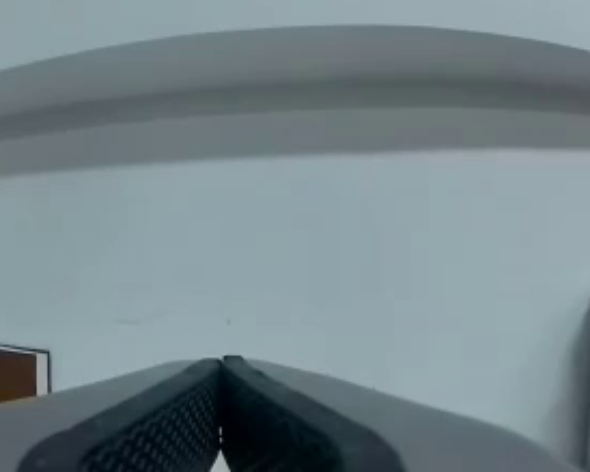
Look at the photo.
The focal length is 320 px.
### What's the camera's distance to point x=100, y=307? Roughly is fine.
49 centimetres.

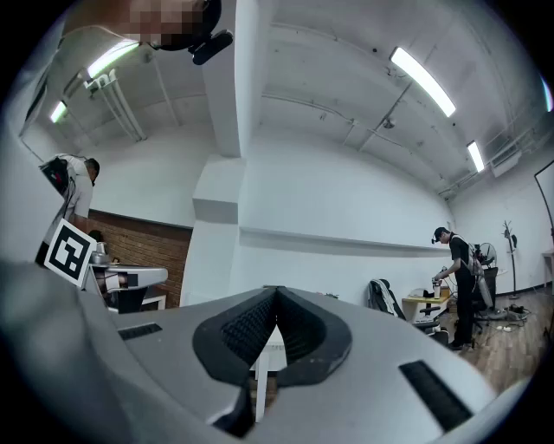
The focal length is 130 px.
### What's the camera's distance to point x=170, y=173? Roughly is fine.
126 centimetres.

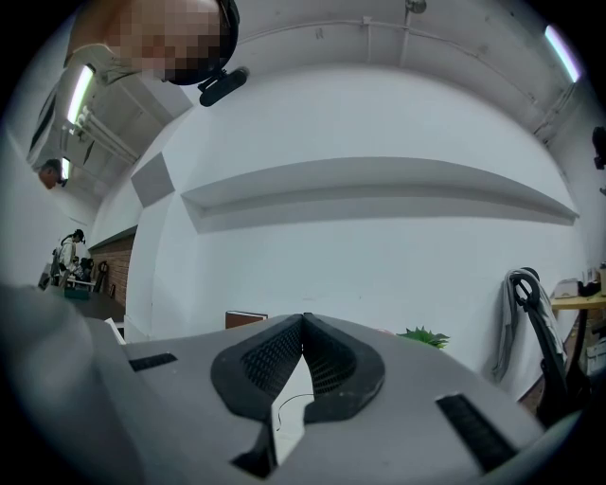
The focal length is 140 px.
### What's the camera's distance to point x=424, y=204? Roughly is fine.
47 centimetres.

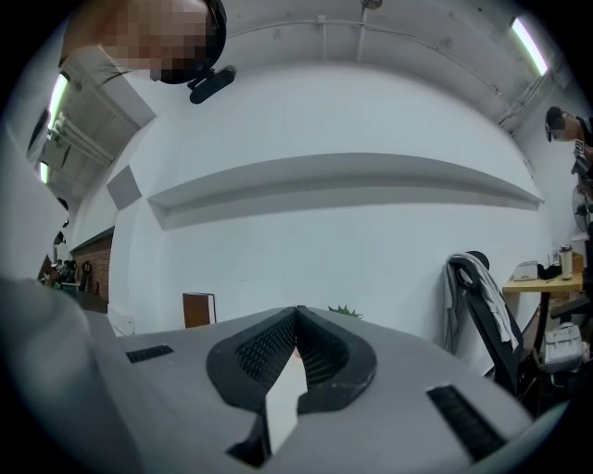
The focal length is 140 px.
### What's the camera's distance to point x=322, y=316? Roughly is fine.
9 centimetres.

